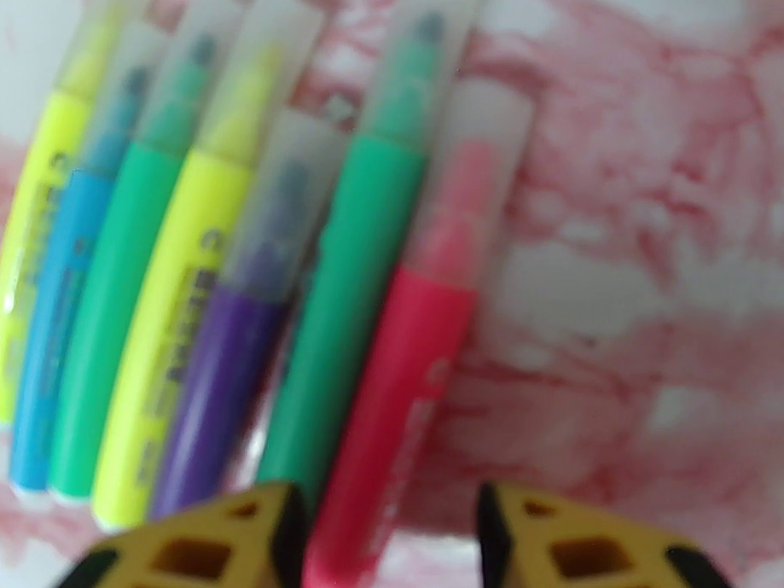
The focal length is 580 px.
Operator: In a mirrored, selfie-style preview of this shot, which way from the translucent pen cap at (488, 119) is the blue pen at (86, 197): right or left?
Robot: right
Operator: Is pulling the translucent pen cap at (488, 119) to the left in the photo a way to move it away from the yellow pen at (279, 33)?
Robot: no
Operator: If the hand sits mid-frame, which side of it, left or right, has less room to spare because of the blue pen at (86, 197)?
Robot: left
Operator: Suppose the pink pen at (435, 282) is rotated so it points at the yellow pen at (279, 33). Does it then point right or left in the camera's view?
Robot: left
